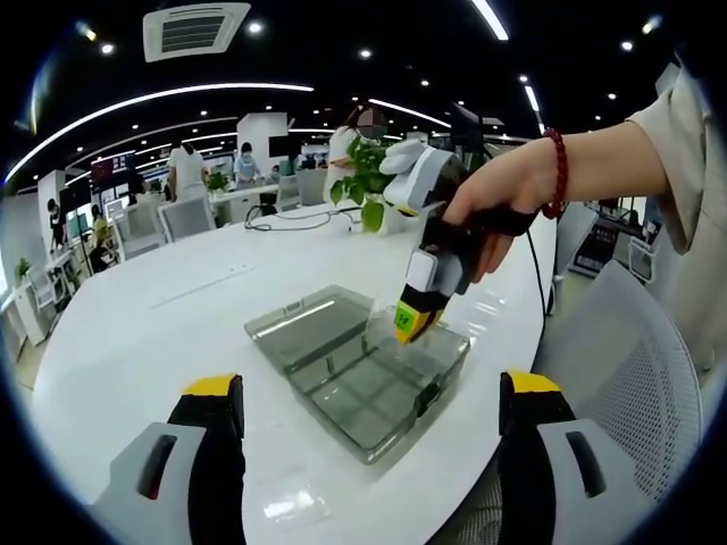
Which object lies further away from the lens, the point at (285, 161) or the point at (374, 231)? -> The point at (285, 161)
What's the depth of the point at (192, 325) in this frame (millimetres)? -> 316 mm
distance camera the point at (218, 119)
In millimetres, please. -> 3854 mm
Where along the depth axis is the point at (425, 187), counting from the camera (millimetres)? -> 189 mm
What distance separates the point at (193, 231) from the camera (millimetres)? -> 1430 mm
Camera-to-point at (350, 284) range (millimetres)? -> 452 mm
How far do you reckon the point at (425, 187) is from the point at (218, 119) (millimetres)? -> 6106 mm
